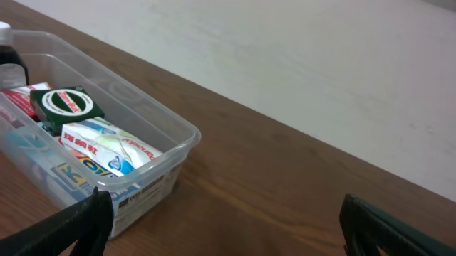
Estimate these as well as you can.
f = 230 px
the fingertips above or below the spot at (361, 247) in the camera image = Above
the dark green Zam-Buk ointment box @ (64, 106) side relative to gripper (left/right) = Left
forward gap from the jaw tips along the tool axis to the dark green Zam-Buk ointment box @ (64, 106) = 20 cm
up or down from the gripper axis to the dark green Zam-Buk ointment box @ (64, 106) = Down
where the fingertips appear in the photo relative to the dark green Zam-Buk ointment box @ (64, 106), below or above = Below
